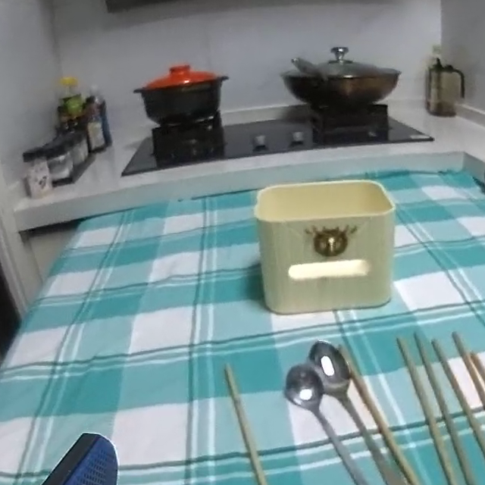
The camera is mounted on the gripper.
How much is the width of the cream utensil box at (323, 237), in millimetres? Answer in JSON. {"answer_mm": 152}
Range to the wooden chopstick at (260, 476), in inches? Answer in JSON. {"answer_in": 14.4}
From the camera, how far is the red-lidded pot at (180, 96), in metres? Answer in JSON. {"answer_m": 1.027}
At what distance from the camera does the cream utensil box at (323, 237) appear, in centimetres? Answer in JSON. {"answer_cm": 51.7}
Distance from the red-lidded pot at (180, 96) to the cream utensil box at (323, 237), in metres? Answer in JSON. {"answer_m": 0.745}
